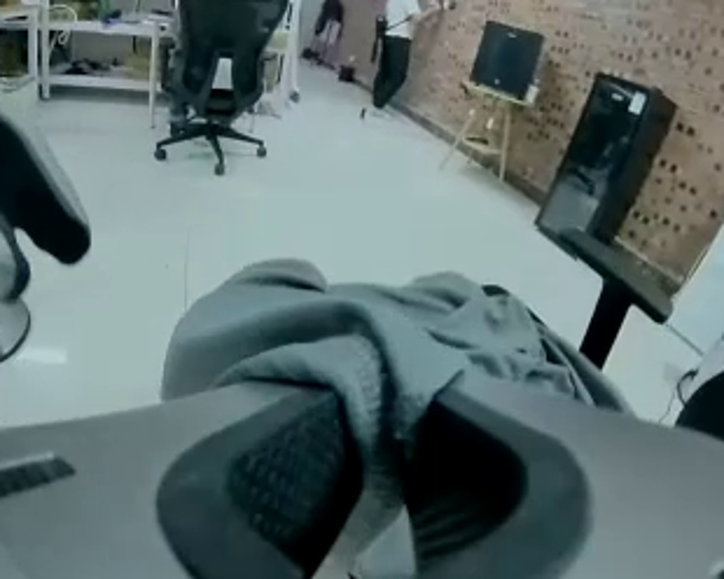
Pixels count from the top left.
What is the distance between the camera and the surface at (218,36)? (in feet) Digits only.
4.2

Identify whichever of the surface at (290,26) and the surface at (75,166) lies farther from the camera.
surface at (290,26)

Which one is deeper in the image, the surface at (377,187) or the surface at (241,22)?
surface at (377,187)

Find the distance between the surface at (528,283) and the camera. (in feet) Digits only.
5.4

